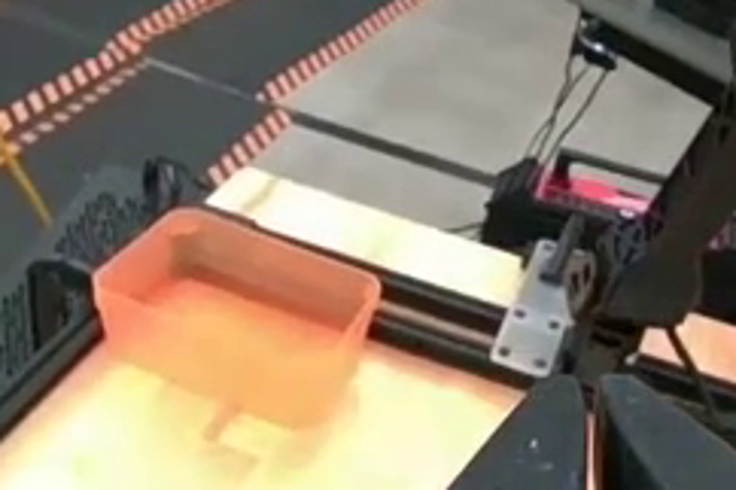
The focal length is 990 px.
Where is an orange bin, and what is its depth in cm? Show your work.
Location: (253, 357)
Edges: (107, 263), (355, 362)
Span in pixels = √((355 − 107)² + (362 − 263)²) = 267 px
Actual span ≈ 19.7 cm
Distance from the camera = focal length × actual span ÷ span in pixels = 990 × 19.7 ÷ 267 = 73.0 cm
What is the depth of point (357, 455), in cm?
70.6
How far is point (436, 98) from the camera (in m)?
3.023
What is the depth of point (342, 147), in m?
2.668
